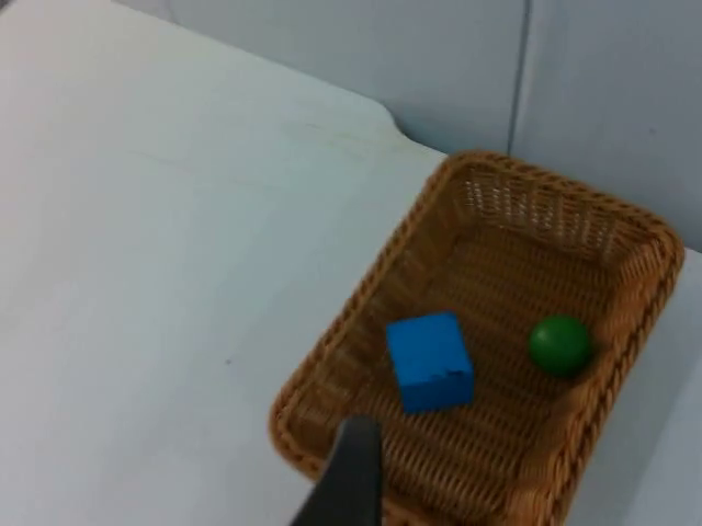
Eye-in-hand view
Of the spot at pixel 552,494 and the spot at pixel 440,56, the spot at pixel 440,56 is higher.
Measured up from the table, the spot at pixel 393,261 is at 6.5 centimetres.
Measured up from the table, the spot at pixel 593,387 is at 5.9 centimetres.
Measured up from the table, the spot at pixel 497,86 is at 7.4 centimetres.
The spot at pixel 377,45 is 7.4 centimetres above the table.
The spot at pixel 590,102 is 9.0 centimetres above the table.
